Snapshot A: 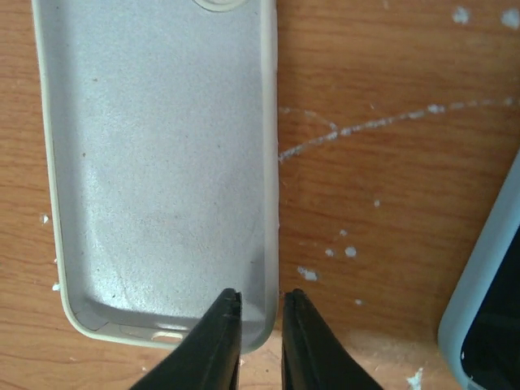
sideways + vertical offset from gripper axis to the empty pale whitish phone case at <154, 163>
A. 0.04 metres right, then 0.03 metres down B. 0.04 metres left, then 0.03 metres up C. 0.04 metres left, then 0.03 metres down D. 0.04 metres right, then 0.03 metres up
B
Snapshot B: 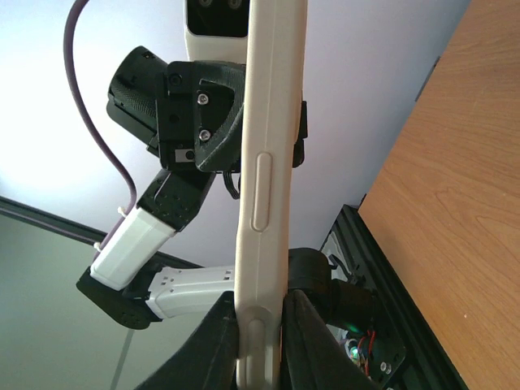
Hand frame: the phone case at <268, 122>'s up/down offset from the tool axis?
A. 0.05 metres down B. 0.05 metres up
B
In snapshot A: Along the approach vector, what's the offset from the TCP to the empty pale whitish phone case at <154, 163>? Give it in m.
0.03 metres
